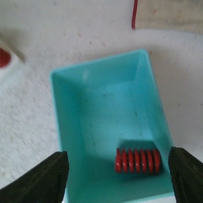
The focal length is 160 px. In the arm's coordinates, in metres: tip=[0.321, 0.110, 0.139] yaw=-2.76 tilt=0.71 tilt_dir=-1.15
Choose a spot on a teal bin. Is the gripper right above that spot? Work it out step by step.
Teal bin: pixel (103, 102)
Where the gripper would land: (119, 149)
Offset right in the picture ≈ -0.023 m
Offset up in the picture ≈ 0.064 m
Picture right, in the arm's axes = (cos(yaw), sin(yaw)) = (cos(-2.76), sin(-2.76)) = (-0.928, -0.372)
Picture up, in the arm's axes = (-sin(yaw), cos(yaw)) = (0.372, -0.928)
Move = offset right × picture right + offset up × picture up = -0.023 × (-0.928, -0.372) + 0.064 × (0.372, -0.928) = (0.045, -0.051) m
Target = tip + move = (0.321, 0.110) + (0.045, -0.051) = (0.366, 0.059) m
Length of the move = √(0.045² + (-0.051)²) = 0.068 m
Lined up (within 0.02 m)? 0.068 ≥ 0.02, so no
